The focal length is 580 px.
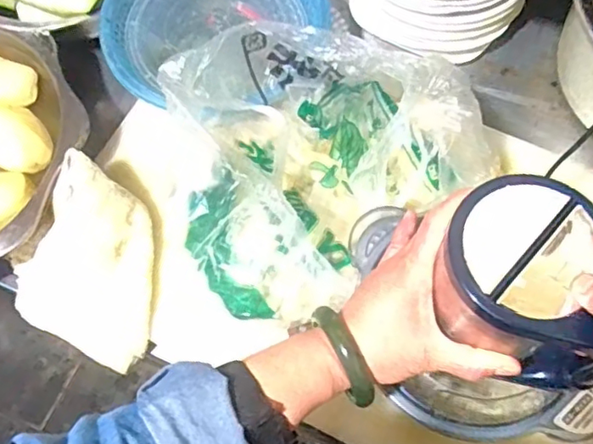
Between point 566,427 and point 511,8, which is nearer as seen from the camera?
point 566,427

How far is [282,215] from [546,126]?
0.41 m

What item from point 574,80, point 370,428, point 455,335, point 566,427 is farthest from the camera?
point 574,80

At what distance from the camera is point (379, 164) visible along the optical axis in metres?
0.55

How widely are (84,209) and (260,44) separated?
24.7 centimetres

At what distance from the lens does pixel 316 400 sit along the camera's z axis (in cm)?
38.1

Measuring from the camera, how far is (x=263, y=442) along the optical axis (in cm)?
36.1

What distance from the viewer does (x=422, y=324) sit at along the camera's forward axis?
0.39 metres

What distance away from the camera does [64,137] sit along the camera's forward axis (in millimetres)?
642

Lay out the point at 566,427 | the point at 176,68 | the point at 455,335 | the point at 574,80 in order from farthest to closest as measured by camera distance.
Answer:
the point at 574,80, the point at 176,68, the point at 566,427, the point at 455,335

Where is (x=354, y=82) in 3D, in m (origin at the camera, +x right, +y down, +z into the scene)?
(0.056, -0.135, 0.565)

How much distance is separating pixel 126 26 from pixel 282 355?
46.9 cm

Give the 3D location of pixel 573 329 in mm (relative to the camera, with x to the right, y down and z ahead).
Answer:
(151, 59, 316)

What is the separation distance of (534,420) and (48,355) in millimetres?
1244

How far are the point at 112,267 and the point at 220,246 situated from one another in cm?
14.4

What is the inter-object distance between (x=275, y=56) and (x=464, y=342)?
1.171ft

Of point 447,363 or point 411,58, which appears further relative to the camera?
point 411,58

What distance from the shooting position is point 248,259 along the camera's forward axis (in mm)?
537

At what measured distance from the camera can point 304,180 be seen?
626 millimetres

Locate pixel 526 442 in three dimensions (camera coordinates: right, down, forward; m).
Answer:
(0.228, 0.220, 0.576)

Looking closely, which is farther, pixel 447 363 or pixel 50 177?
pixel 50 177

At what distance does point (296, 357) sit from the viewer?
1.252ft

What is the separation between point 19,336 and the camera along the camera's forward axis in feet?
4.53
